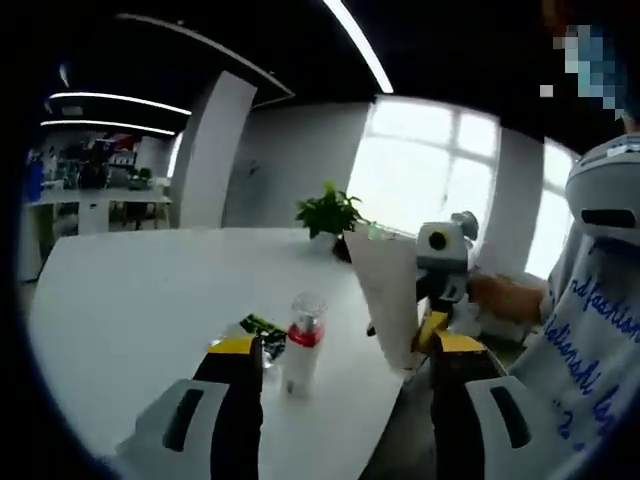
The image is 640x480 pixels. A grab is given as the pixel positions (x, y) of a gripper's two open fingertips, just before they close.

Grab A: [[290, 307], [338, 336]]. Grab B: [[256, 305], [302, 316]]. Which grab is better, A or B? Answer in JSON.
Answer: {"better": "A", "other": "finger_hits_object"}

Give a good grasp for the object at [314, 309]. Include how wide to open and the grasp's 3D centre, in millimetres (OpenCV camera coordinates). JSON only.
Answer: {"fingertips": [[281, 319], [331, 330]], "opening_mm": 62, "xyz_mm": [-41, 96, 244]}

